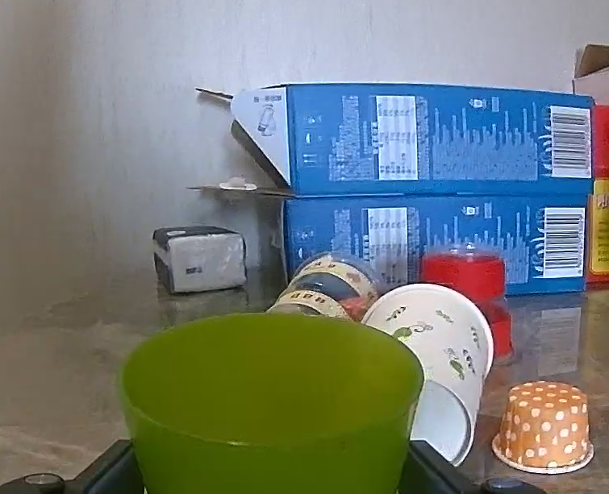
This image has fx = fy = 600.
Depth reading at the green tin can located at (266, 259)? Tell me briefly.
No green tin can in view, so I can't say.
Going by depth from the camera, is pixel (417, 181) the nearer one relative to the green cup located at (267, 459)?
no
